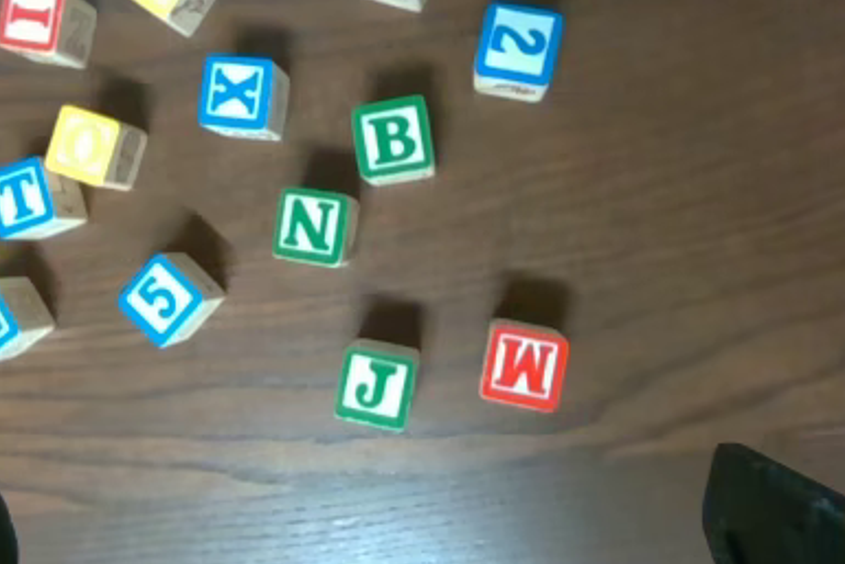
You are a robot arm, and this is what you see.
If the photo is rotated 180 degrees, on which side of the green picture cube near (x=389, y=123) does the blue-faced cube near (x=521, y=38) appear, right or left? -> left
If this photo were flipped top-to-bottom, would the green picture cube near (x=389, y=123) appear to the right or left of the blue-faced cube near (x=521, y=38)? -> left
